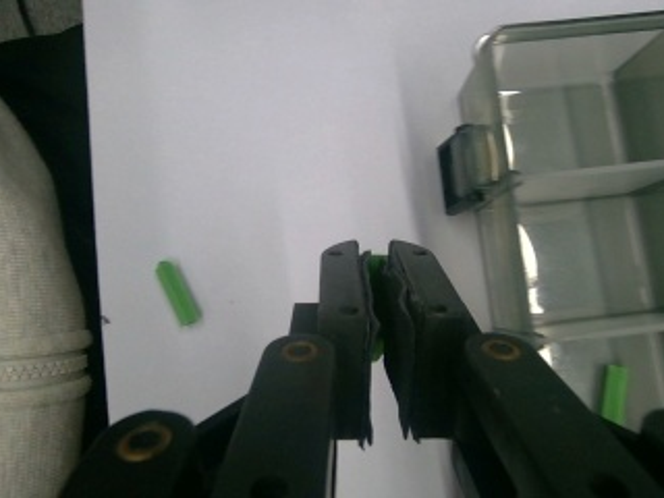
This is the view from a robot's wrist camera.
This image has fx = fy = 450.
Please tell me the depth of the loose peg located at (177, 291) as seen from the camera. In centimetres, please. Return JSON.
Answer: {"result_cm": 16.7}
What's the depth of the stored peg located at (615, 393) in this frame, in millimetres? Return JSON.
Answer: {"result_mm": 163}
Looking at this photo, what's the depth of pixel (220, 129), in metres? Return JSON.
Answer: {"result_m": 0.180}
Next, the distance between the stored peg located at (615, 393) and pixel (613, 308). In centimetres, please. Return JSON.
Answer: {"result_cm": 3.1}
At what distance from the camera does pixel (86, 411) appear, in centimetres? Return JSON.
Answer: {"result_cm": 20.6}
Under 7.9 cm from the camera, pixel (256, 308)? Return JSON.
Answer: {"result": false}
